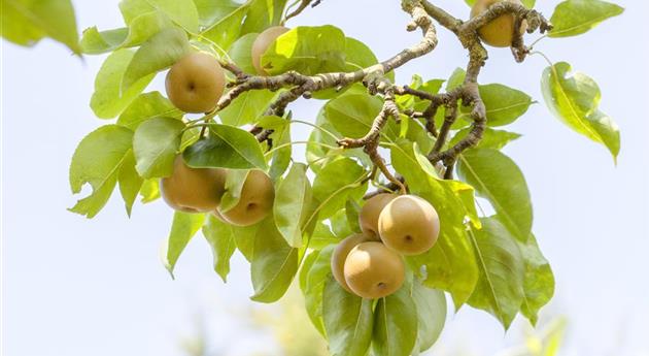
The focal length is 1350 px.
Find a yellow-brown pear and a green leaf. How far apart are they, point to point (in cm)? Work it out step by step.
Yellow-brown pear: at (409, 225), depth: about 116.0 cm
Green leaf: at (452, 217), depth: about 120.8 cm
Offset in the image plane: about 4.2 cm
Depth offset = 120.8 - 116.0 = 4.8 cm
Straight-line distance = sqrt(offset in the image plane^2 + depth offset^2) = sqrt(4.2^2 + 4.8^2) = 6.4 cm
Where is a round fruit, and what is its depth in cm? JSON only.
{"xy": [193, 188], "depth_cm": 116.4}
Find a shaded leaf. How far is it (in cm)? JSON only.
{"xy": [498, 271], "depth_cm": 130.6}
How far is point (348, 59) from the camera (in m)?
1.352
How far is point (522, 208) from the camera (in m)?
1.290
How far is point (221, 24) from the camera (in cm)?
136.4
